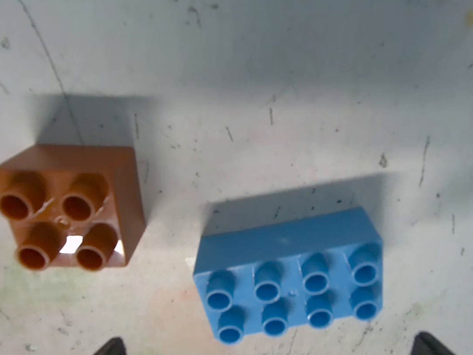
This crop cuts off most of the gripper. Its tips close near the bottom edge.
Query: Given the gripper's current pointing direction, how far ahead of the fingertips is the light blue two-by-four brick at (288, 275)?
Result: approx. 15 mm
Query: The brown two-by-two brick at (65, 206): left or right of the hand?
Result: left
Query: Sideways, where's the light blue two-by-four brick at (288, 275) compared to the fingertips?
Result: right: 8 mm
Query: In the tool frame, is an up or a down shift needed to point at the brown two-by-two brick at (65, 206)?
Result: up
